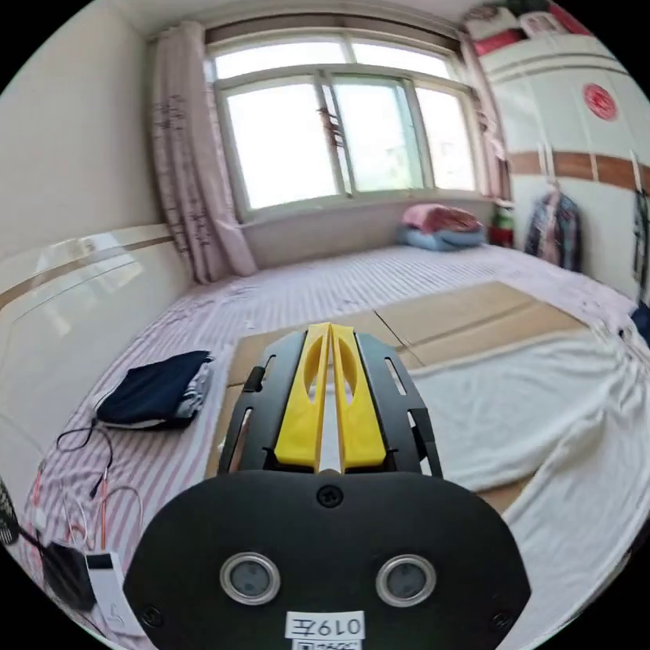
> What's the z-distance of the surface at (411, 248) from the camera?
approximately 2.28 m
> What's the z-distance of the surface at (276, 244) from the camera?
approximately 2.44 m
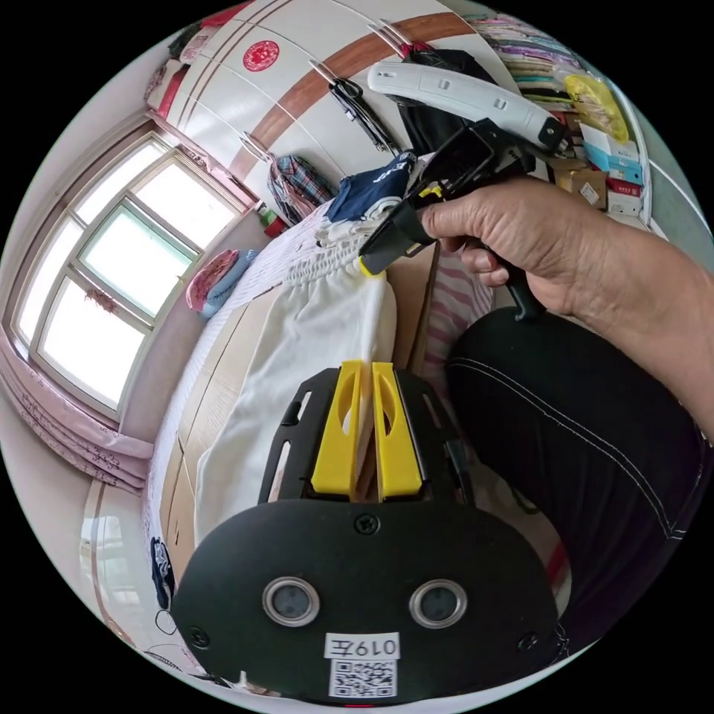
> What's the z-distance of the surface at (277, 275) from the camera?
approximately 1.12 m
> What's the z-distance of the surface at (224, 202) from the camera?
approximately 2.60 m
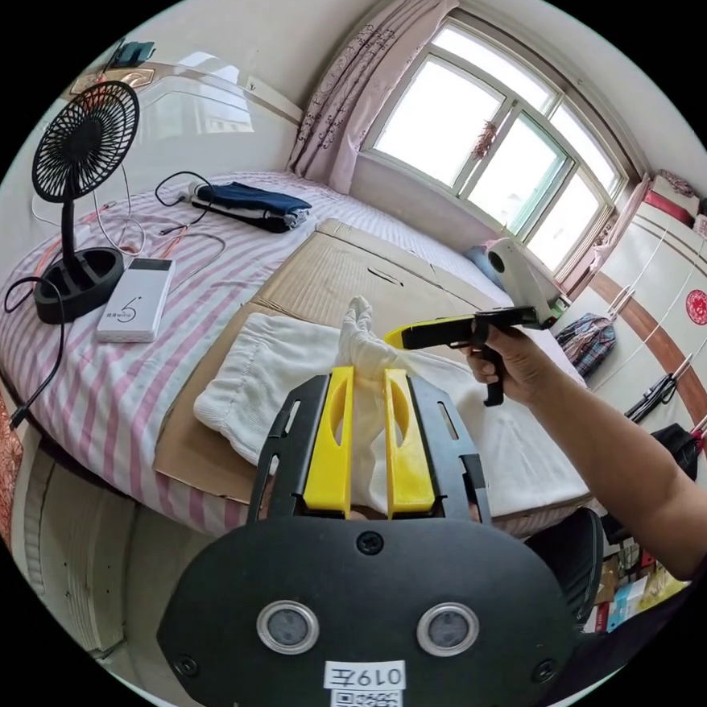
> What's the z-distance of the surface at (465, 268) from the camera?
approximately 2.03 m
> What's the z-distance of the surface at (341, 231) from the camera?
approximately 1.09 m
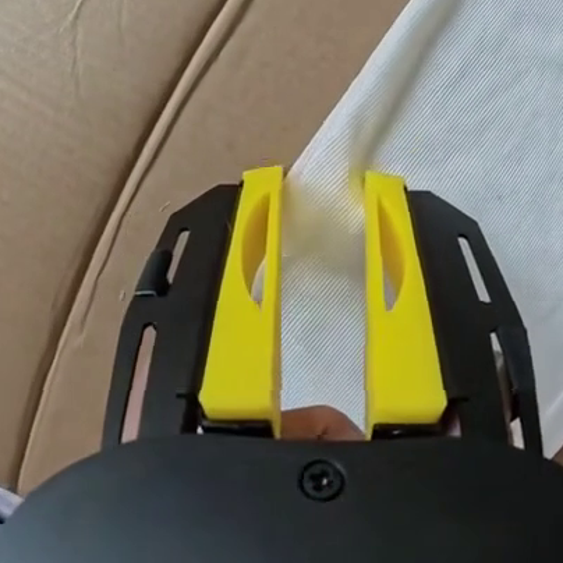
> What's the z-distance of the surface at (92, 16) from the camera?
approximately 0.25 m
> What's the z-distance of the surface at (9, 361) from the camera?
approximately 0.31 m
